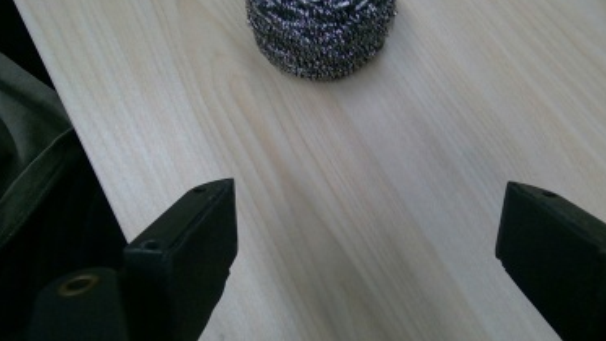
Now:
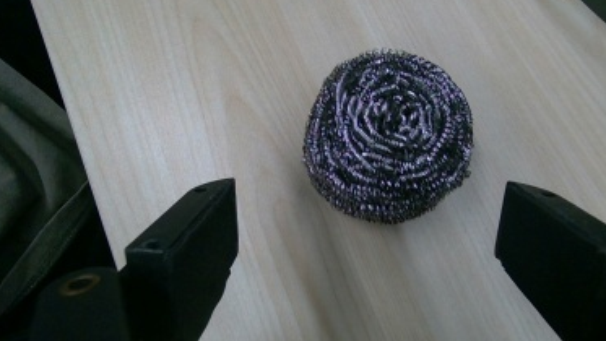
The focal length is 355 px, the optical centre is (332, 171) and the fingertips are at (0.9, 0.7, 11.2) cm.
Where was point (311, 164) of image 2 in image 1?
[253, 16]
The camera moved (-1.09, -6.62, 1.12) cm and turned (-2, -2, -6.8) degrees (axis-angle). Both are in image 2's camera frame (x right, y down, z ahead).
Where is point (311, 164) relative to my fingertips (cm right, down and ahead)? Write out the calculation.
Same point in image 1: (253, 16)
Lens distortion: small
With the camera's turn undone = (253, 16) rotated by (2, 2, 6.8) degrees = (284, -6)
Disparity in y = -6 - 164 = -170 px
Pixels from centre = -6 - 171 = -177 px
Depth = (focal length * move down - pixels from centre * move ahead) / disparity = (355 * (-6.62) - (-177) * 1.12) / (-170) = (-2350.1 - (-198.24)) / (-170) = -2151.86 / (-170) = 12.7 cm
Right of the camera = (x - centre x) * depth / focal length = (311 - 332) * 12.7 / 355 = -0.8 cm
Down from the camera = (y - centre y) * depth / focal length = (164 - 171) * 12.7 / 355 = -0.3 cm
Offset = (right, down, depth) - fingertips = (-0.8, -0.3, 12.7) - (0.9, 0.7, 11.2) = (-1.7, -1.0, 1.5) cm
If I closed now, would that point be between the fingertips? no
